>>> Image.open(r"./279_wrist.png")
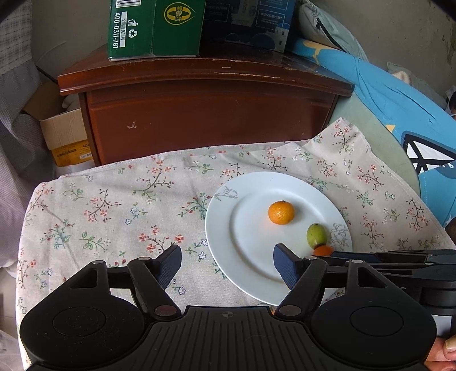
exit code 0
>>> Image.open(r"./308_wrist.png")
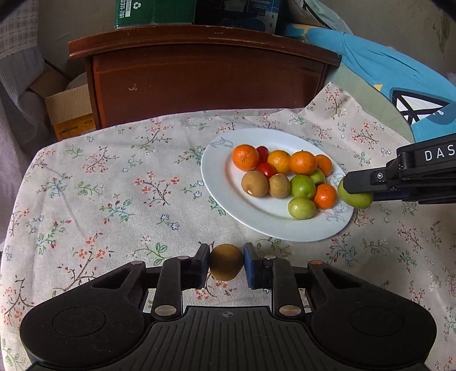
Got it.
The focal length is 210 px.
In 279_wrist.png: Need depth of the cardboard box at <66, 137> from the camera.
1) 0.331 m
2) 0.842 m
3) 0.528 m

1) 0.331 m

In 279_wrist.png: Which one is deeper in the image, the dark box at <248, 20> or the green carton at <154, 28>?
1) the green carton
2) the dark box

2) the dark box

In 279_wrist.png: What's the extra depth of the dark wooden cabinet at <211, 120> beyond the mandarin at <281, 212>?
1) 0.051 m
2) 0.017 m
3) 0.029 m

1) 0.051 m

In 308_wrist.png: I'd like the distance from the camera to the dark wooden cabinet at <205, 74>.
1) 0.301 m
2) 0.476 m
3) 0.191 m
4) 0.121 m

1) 0.301 m

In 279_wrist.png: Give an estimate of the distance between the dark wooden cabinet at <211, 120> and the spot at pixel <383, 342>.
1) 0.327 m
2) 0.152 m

1) 0.327 m

